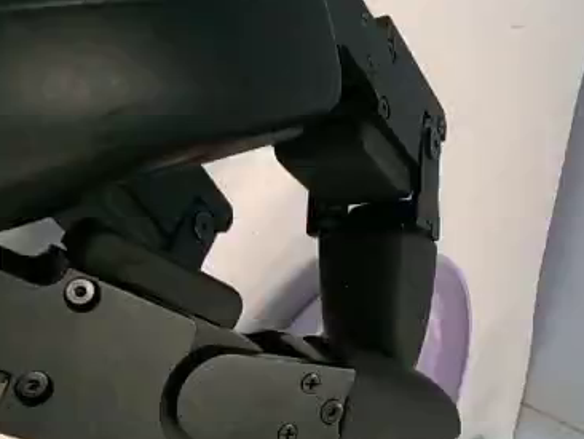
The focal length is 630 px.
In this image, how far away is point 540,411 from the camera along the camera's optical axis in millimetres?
584

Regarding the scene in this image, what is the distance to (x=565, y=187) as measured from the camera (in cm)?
52.2

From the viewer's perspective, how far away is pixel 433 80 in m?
0.30

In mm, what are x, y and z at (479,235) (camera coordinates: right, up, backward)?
(121, -10, -399)

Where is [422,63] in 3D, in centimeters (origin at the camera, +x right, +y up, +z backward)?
(5.9, 7.1, -28.7)

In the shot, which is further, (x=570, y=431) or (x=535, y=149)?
(x=570, y=431)

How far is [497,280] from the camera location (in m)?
0.45

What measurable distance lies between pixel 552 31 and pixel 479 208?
0.420 feet

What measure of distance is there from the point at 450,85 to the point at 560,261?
29.3cm

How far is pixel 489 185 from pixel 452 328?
0.10 metres

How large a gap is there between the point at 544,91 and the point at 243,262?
0.29 meters

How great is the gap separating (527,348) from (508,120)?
0.28 metres

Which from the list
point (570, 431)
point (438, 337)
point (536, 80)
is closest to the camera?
point (438, 337)

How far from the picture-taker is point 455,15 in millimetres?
300

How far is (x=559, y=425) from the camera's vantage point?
571 millimetres

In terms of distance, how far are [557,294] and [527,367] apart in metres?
0.09

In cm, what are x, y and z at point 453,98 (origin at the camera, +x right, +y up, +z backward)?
(8.3, 6.2, -32.1)

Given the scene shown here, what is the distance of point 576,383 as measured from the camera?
54.9 centimetres

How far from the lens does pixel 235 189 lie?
0.22 meters

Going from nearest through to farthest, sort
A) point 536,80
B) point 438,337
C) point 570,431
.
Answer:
point 438,337, point 536,80, point 570,431

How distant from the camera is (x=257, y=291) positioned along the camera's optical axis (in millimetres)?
240

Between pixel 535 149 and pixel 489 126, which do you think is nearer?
pixel 489 126
